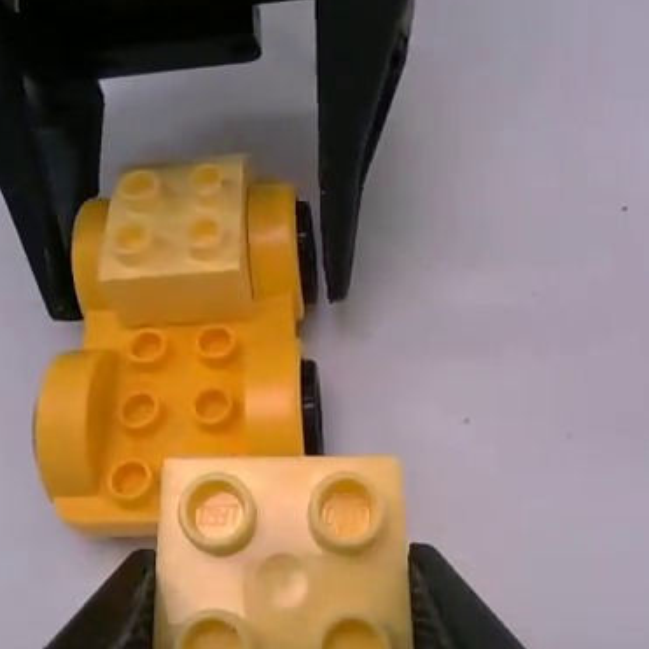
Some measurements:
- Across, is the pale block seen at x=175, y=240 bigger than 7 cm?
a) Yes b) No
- b) No
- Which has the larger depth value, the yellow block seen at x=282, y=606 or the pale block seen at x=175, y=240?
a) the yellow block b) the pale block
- b) the pale block
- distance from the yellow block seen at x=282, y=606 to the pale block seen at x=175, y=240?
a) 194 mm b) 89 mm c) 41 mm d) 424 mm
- b) 89 mm
